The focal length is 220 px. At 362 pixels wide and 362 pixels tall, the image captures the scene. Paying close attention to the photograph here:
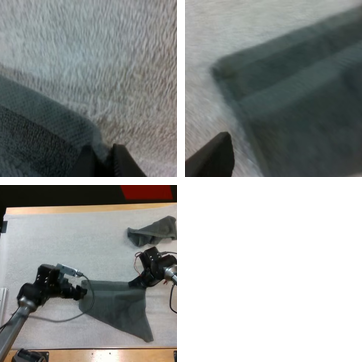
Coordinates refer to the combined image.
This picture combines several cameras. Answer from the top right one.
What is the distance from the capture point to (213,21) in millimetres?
242

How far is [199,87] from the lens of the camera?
22.2 cm

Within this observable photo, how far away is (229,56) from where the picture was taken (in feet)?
0.783

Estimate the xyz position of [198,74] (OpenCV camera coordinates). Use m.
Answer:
(-0.072, -0.013, 0.224)

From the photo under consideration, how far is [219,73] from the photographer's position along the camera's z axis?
0.231 m

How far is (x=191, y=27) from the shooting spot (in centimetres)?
23.3

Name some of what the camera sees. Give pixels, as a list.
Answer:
- towel [312,110]

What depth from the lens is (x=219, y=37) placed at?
0.790 ft

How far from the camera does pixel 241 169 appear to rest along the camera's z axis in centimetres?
21.0

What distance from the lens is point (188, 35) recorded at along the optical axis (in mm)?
230

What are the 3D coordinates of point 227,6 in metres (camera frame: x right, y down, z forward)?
(-0.049, -0.089, 0.251)

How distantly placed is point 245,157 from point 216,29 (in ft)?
0.440
